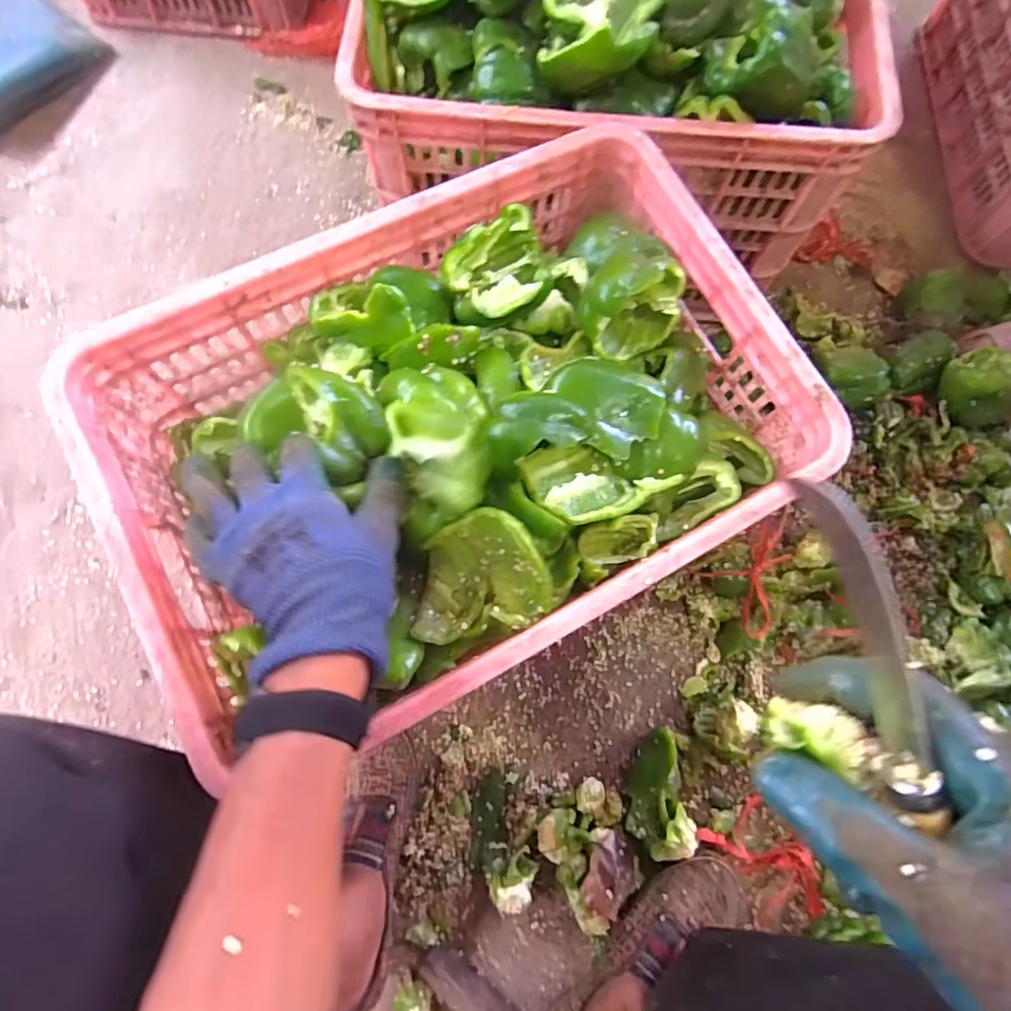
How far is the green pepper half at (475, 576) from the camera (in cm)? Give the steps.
Edges: (421, 597), (557, 597)
True size ≈ 9.7 cm
Apparent size = 557 − 421 = 136 px
Focal length ≈ 560 px
Depth = focal length × true size / apparent size = 560 × 9.7 / 136 = 39.9 cm
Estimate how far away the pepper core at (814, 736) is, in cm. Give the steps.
Edges: (764, 710), (881, 762)
True size ≈ 4.8 cm
Apparent size = √((881 − 764)² + (762 − 710)²) = 128 px
Depth = focal length × true size / apparent size = 560 × 4.8 / 128 = 21.0 cm
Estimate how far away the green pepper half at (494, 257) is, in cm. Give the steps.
Edges: (443, 285), (543, 247)
True size ≈ 8.5 cm
Apparent size = √((543 − 443)² + (285 − 247)²) = 107 px
Depth = focal length × true size / apparent size = 560 × 8.5 / 107 = 44.5 cm
